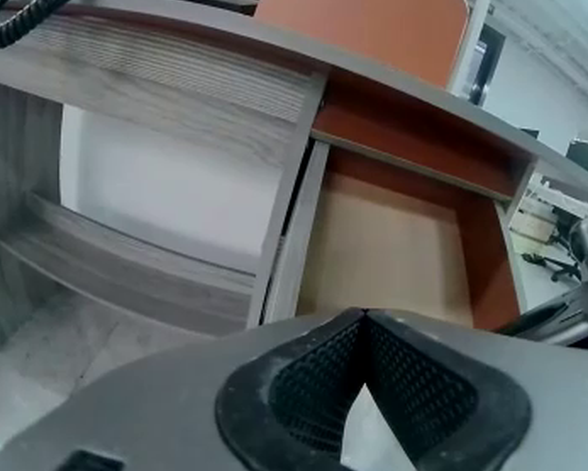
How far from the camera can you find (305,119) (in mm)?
170

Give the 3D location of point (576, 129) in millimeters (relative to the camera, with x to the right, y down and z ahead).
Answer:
(4663, -1560, 2322)

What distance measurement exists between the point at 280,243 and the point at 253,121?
9.9cm

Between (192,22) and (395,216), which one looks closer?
(192,22)

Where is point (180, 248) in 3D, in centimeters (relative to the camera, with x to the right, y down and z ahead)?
(-25.1, 3.3, 57.7)

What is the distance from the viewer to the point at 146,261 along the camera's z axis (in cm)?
57.0

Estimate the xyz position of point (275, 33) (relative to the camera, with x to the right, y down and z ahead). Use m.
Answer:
(-0.016, -0.104, 0.109)

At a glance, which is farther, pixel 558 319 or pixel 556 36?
pixel 556 36

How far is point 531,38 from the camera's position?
169.7 cm

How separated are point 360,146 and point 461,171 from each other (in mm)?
96

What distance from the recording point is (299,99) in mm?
164

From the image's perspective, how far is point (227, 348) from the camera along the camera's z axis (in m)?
0.08

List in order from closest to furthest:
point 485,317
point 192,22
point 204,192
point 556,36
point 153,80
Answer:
point 192,22 < point 153,80 < point 485,317 < point 204,192 < point 556,36

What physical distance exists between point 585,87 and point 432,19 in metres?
4.95

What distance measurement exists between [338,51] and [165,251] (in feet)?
1.92

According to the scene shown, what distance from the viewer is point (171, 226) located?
21.56 inches

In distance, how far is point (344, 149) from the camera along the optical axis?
226 millimetres

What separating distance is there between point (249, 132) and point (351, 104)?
0.263 feet

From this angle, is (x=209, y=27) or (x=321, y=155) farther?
(x=321, y=155)

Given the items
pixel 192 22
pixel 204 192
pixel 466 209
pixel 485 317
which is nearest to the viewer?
pixel 192 22

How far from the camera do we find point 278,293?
138mm

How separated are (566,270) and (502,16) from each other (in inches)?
123.29

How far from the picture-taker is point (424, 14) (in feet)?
0.38
